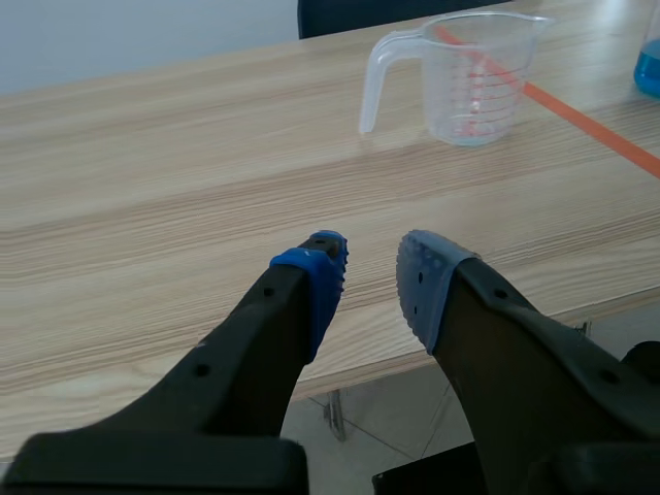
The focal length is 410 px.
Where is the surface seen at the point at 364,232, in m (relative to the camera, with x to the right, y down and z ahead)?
(0.022, -0.016, 0.284)

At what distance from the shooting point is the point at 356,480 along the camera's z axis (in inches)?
30.88

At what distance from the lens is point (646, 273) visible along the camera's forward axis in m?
0.231

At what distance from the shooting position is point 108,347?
0.760ft

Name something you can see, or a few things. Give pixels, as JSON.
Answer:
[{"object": "clear beaker", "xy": [468, 77]}]

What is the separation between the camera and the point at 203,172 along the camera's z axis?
0.369 metres

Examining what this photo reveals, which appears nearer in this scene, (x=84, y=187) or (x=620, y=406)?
(x=620, y=406)

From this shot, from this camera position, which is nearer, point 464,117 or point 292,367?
point 292,367

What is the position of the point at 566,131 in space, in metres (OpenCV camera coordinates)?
(0.205, -0.109, 0.353)

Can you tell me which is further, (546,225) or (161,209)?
(161,209)

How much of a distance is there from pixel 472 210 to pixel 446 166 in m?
0.062

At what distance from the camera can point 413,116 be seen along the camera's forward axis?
0.407m

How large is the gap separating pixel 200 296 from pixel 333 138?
0.691 feet

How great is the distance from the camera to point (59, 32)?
30.25 inches

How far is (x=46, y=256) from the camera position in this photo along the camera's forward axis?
301 millimetres

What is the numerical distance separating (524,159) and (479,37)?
106 millimetres

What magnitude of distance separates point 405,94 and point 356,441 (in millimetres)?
683

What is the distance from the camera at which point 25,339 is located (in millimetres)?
242
